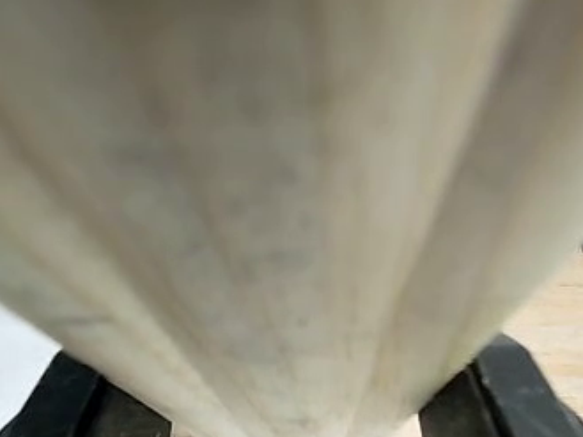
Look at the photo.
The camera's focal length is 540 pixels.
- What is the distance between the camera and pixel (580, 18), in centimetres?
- 3.7 cm
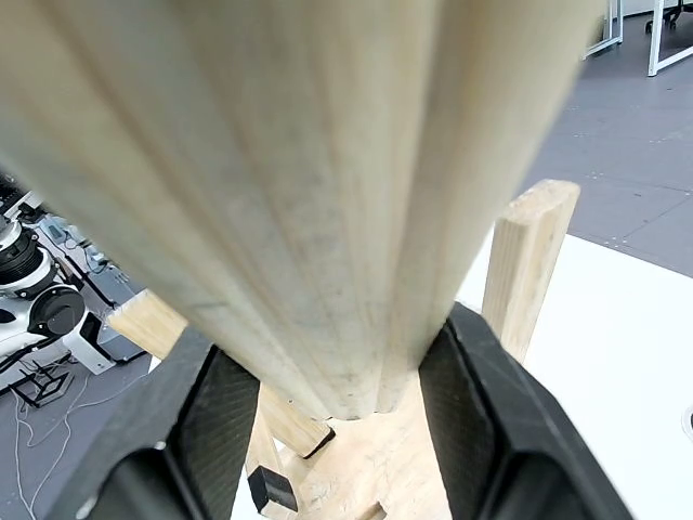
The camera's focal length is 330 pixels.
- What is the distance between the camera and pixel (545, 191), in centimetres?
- 15.0 cm
